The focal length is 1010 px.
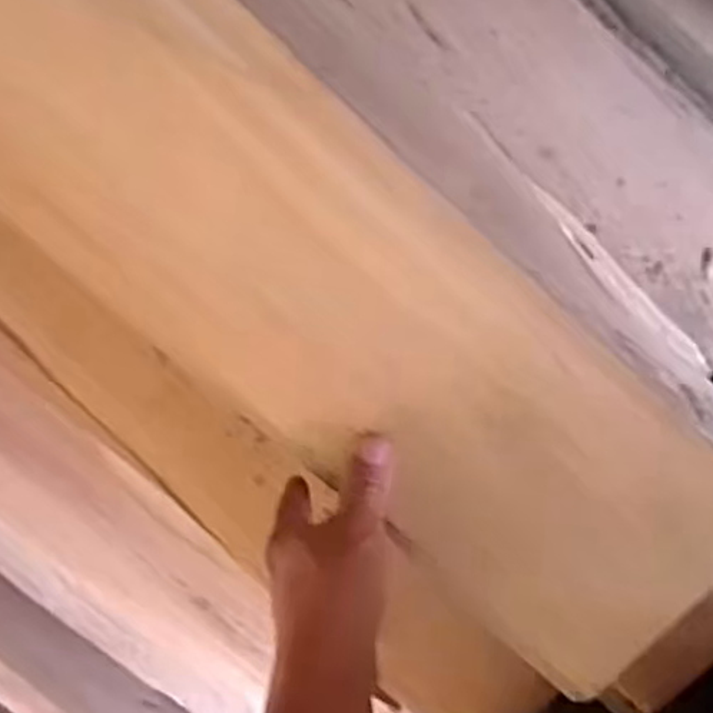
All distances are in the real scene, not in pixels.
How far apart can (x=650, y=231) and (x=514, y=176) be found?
157 millimetres

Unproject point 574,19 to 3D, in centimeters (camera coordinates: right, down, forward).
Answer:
(16.9, -26.0, 77.9)

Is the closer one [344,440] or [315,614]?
[315,614]

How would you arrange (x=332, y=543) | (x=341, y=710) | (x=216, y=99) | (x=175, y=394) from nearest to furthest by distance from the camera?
(x=341, y=710)
(x=332, y=543)
(x=216, y=99)
(x=175, y=394)

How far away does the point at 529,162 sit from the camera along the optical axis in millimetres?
813

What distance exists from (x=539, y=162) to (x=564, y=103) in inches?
1.94

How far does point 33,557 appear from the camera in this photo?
40.95 inches

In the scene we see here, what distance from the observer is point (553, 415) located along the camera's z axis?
0.553m

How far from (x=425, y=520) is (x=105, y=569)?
0.576 meters

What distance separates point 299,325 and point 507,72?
34.5cm

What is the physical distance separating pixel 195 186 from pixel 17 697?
683mm

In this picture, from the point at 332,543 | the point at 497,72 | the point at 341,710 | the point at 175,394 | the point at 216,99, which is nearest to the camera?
the point at 341,710

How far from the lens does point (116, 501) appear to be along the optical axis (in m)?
1.044

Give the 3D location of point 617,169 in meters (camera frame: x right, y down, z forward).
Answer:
(0.206, -0.147, 0.789)

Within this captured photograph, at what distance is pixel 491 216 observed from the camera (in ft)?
2.227

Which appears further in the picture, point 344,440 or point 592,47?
point 592,47

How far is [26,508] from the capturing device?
1046 millimetres

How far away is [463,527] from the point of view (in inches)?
22.16

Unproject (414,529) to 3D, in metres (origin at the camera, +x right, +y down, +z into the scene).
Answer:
(0.033, 0.098, 0.567)

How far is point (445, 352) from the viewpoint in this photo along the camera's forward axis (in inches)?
22.05

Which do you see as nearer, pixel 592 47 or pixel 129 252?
pixel 129 252

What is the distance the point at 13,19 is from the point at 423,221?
250 millimetres

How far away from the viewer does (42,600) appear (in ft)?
3.386
